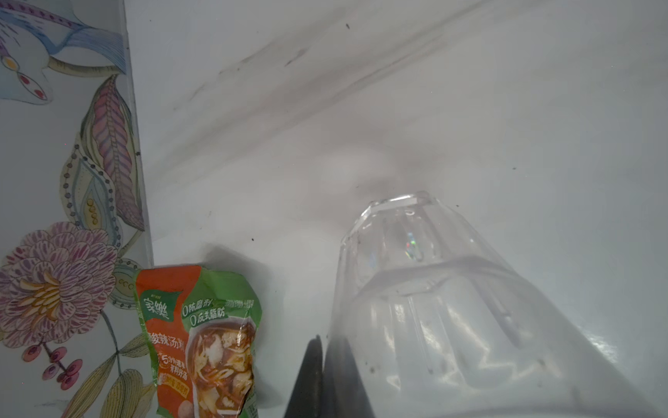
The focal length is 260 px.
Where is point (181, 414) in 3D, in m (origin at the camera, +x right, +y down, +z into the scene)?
(-0.120, 0.151, 0.203)

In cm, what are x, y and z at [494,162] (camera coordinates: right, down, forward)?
(9.4, -2.6, 15.4)

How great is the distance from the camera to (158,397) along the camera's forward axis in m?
0.219

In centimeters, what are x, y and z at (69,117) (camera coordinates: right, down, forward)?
(-20.6, -6.6, 19.7)

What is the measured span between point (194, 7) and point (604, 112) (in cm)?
24.6

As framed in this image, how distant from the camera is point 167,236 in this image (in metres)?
0.204

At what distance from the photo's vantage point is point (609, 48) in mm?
134

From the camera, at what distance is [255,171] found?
0.181 metres

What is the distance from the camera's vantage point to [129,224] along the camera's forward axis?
9.86 inches

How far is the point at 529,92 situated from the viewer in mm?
144

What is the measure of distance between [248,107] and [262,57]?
0.031m

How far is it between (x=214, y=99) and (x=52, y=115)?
0.127 m

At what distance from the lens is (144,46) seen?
17.7 centimetres

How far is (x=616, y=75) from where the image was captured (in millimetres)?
136

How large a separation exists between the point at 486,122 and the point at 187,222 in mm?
214

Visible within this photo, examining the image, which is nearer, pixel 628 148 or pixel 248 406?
pixel 628 148

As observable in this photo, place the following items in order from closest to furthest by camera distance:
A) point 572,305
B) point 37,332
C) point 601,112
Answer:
point 601,112, point 572,305, point 37,332

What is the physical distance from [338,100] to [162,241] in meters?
0.171

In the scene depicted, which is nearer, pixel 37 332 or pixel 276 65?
pixel 276 65

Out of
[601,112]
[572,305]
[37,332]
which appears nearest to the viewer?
[601,112]

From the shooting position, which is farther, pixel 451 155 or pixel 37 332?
pixel 37 332

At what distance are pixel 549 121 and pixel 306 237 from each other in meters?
0.157

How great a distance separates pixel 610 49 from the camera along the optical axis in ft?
0.440
